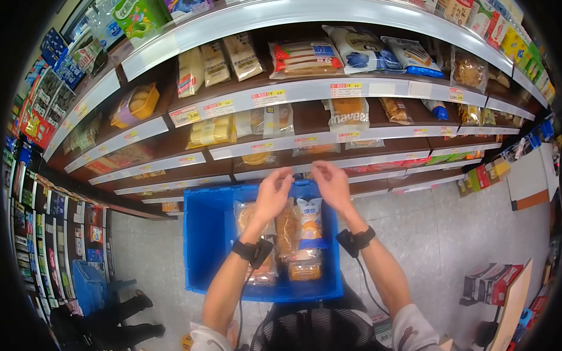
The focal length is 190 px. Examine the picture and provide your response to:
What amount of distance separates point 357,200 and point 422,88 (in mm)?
1181

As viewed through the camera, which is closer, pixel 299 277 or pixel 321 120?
pixel 321 120

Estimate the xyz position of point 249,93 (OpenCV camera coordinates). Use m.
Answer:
(-0.060, -0.156, 0.331)

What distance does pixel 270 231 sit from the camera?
72.5 cm

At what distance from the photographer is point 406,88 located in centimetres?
30.6

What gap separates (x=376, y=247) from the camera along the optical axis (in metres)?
0.332

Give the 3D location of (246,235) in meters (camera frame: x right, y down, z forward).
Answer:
(-0.069, 0.119, 0.356)

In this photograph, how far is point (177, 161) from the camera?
0.558 meters

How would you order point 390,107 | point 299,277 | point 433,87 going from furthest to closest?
point 299,277 → point 390,107 → point 433,87

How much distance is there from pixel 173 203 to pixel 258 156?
0.989m

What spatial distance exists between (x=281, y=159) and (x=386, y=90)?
0.475m

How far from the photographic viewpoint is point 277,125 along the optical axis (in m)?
0.482

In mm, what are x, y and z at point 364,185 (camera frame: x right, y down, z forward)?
(656, 82, 1365)

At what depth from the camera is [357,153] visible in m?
0.706

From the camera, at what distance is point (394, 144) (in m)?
0.698

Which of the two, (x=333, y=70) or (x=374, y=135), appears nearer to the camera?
(x=333, y=70)

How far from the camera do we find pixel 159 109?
366mm

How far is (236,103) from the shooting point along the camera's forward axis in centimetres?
34.2

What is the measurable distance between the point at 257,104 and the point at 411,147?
2.410 ft

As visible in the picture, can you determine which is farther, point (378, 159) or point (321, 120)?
point (378, 159)

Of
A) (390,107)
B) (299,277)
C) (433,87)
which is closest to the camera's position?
(433,87)

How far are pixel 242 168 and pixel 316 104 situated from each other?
15.21 inches

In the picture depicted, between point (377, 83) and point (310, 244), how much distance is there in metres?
0.580
